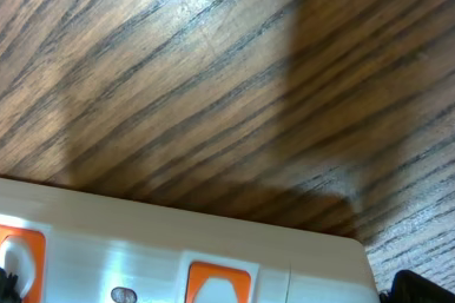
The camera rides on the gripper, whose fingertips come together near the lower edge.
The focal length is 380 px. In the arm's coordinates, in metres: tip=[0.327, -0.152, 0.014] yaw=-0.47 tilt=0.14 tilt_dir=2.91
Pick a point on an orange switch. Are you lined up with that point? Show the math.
Orange switch: pixel (217, 300)
Where the gripper would land: (204, 289)
Offset right in the picture: about 0.004 m
Offset up in the picture: about 0.001 m
Picture right, in the arm's axes = (cos(yaw), sin(yaw)) = (cos(-0.47), sin(-0.47)) = (0.892, -0.453)
Picture up, in the arm's axes = (-sin(yaw), cos(yaw)) = (0.453, 0.892)
Move = offset right * picture right + offset up * picture up = 0.004 * (0.892, -0.453) + 0.001 * (0.453, 0.892) = (0.004, -0.001) m
Goal = tip + move = (0.327, -0.152) + (0.004, -0.001) = (0.331, -0.153) m
Length of the move = sqrt(0.004^2 + (-0.001)^2) = 0.004 m
Lined up (within 0.02 m)? 0.004 < 0.02, so yes
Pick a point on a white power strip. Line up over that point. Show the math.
White power strip: pixel (104, 251)
Where the gripper would land: (204, 289)
Offset right in the picture: about -0.024 m
Offset up in the picture: about 0.010 m
Picture right, in the arm's axes = (cos(yaw), sin(yaw)) = (cos(-0.47), sin(-0.47)) = (0.892, -0.453)
Picture up, in the arm's axes = (-sin(yaw), cos(yaw)) = (0.453, 0.892)
Move = offset right * picture right + offset up * picture up = -0.024 * (0.892, -0.453) + 0.010 * (0.453, 0.892) = (-0.017, 0.020) m
Goal = tip + move = (0.327, -0.152) + (-0.017, 0.020) = (0.310, -0.132) m
Length of the move = sqrt((-0.017)^2 + 0.020^2) = 0.026 m
Lined up already (within 0.02 m)? 0.026 >= 0.02, so no
